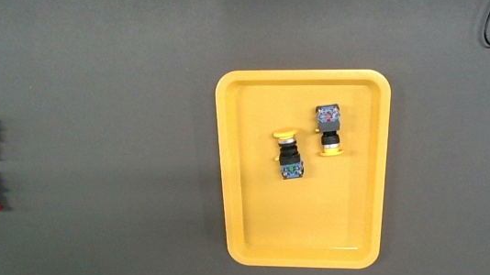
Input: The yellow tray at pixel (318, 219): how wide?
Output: 266 mm
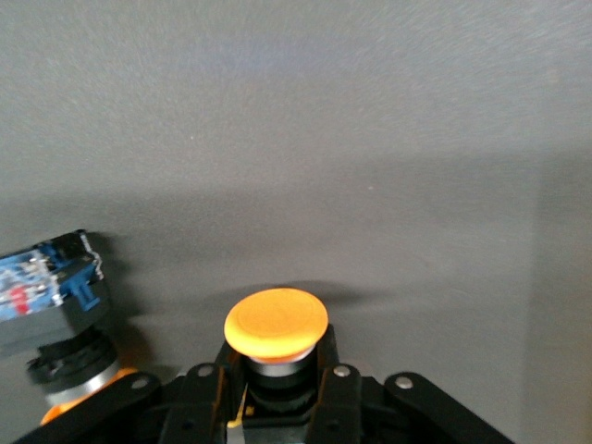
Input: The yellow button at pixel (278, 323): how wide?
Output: 39 mm
